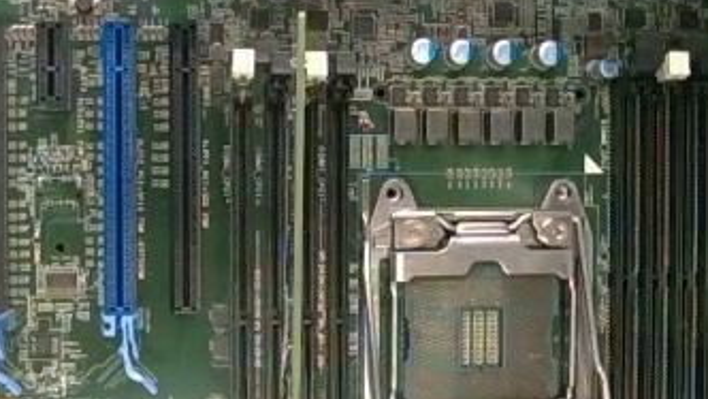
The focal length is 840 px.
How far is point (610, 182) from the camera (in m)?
0.278
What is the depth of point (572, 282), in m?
0.272
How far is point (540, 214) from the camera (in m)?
0.273
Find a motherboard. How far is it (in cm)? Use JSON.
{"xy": [154, 190], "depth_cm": 27.0}
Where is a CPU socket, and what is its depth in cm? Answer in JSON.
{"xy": [480, 350], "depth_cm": 27.4}
